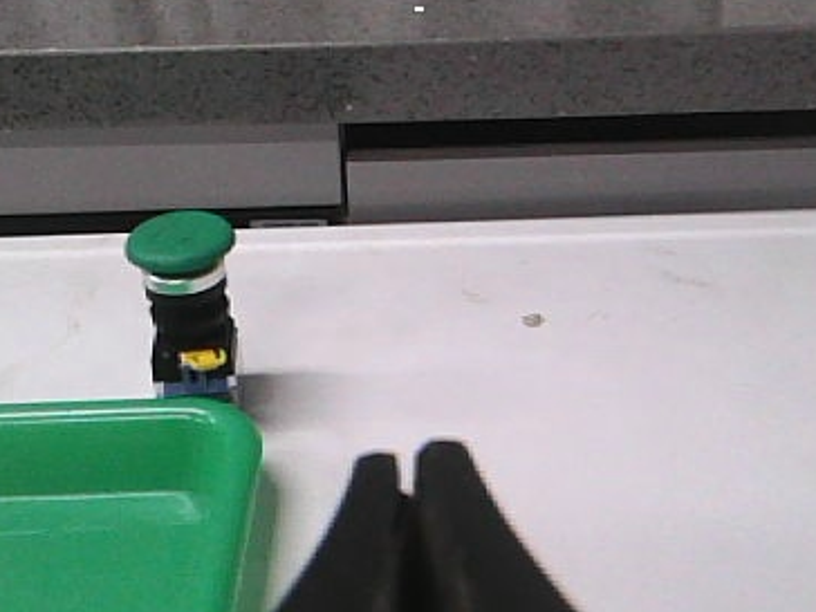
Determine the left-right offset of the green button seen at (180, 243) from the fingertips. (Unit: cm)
left by 8.2
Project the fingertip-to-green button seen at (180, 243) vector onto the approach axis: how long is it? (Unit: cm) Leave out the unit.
26.2
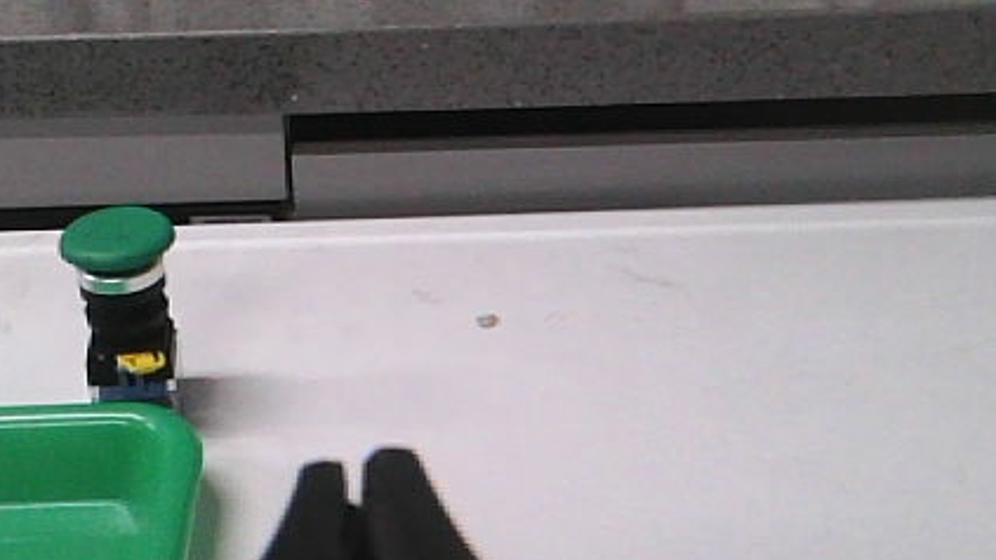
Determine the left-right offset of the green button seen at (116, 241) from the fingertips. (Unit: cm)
left by 8.3
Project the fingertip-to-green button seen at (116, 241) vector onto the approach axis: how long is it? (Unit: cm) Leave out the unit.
26.4
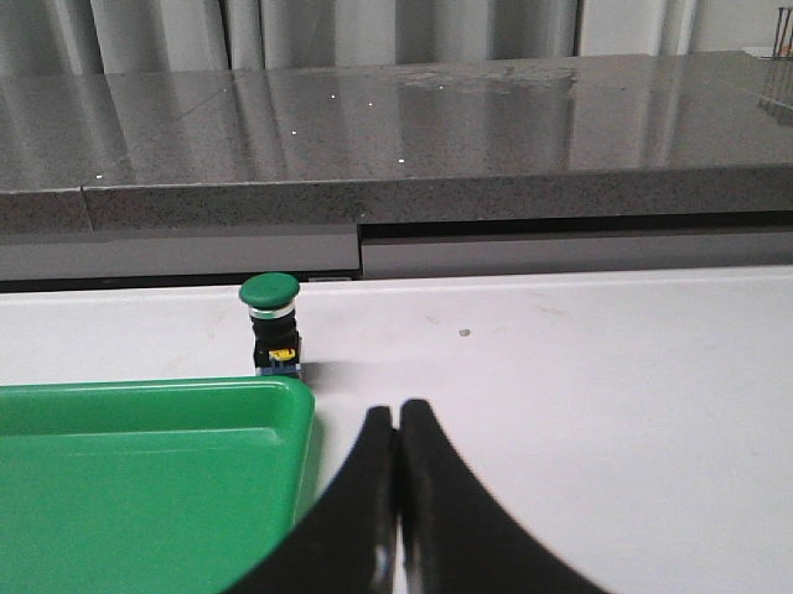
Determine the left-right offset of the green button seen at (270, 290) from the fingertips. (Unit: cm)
left by 8.3
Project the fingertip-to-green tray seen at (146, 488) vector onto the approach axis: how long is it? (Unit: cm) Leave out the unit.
18.6
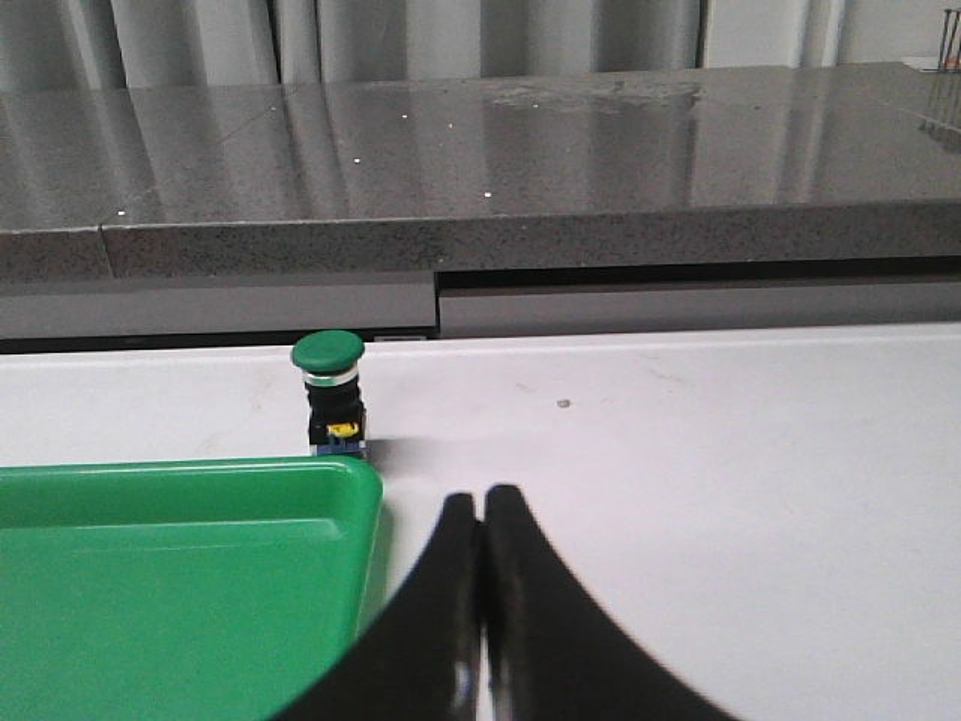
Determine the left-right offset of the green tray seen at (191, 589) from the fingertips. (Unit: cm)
left by 13.7
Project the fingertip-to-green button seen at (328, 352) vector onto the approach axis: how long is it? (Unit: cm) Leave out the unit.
26.2
